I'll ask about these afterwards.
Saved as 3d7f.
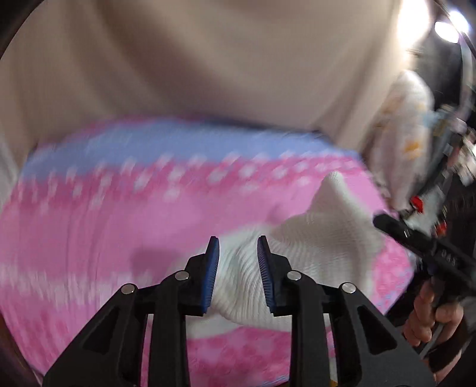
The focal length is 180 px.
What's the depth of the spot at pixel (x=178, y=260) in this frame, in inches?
11.5 inches

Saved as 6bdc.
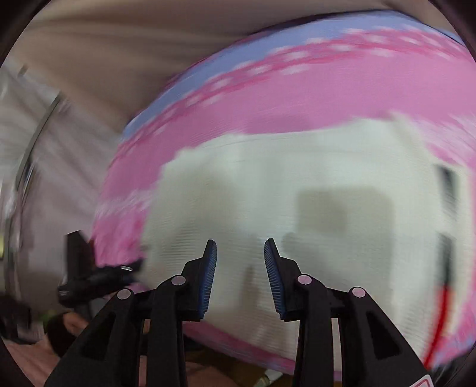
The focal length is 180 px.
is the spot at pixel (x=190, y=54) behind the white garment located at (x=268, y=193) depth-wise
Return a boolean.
true

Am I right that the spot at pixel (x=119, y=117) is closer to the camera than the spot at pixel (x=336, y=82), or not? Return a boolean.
false

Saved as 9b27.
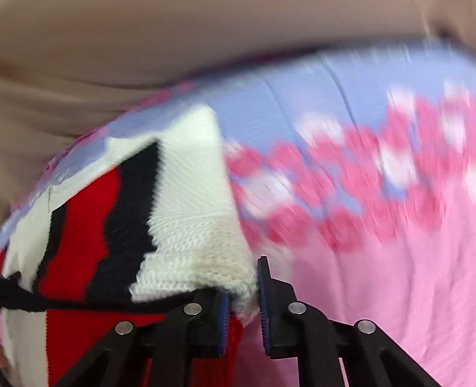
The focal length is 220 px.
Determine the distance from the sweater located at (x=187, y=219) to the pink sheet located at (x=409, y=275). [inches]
5.6 inches

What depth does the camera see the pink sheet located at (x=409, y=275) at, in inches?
3.8 inches

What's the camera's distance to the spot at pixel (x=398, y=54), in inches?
7.9 inches

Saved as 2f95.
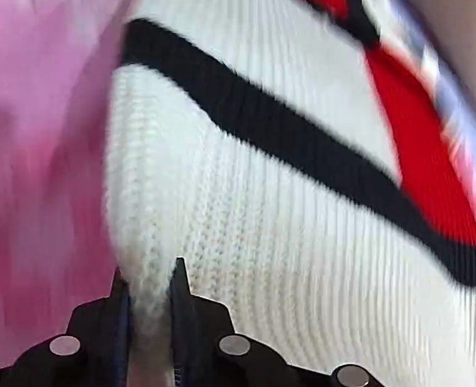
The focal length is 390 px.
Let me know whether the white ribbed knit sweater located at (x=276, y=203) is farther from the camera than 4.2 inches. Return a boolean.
true

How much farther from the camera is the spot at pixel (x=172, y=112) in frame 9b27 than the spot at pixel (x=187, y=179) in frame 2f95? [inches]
5.4 inches

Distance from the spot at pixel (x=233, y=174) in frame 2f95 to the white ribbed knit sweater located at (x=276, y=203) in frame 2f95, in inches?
1.1 inches

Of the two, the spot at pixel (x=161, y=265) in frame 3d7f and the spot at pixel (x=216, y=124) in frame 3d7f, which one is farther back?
the spot at pixel (x=216, y=124) in frame 3d7f

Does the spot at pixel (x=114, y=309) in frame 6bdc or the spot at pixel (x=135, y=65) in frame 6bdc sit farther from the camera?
the spot at pixel (x=135, y=65) in frame 6bdc

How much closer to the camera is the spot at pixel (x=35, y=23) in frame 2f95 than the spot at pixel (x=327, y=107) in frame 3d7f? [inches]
13.9 inches

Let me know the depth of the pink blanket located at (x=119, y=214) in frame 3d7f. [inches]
12.2 inches

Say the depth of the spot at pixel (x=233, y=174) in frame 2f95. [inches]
7.2 inches

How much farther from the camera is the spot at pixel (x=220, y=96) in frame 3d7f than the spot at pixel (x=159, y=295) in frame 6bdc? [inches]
17.2 inches

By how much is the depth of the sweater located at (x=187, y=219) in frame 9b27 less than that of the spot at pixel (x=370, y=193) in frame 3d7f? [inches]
16.1 inches

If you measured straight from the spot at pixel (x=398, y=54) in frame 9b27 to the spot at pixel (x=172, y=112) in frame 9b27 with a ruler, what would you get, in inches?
12.9 inches

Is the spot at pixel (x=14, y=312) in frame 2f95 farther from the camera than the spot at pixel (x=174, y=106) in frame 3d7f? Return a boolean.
false

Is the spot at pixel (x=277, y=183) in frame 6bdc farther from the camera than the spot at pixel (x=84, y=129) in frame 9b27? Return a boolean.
false

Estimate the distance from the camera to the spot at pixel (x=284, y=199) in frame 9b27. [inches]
6.1 inches

